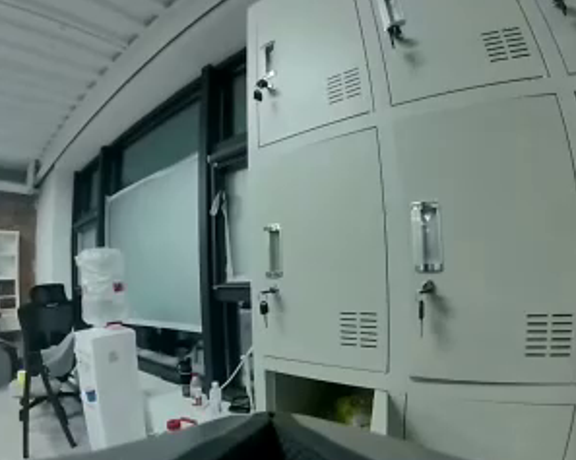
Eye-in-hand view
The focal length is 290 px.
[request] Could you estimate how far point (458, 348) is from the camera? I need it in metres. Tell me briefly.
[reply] Along the camera's viewing axis, point (458, 348) is 0.381 metres out.
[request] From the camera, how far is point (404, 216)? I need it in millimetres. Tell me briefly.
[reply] In camera coordinates, point (404, 216) has a depth of 455 millimetres.
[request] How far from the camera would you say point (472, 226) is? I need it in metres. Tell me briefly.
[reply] The range from the camera to point (472, 226) is 0.396 metres.
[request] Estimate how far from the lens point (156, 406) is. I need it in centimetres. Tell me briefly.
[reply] The camera sees point (156, 406) at a depth of 153.0 centimetres.
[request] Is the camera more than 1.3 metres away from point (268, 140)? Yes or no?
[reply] no
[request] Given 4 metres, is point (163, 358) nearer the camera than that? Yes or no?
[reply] yes
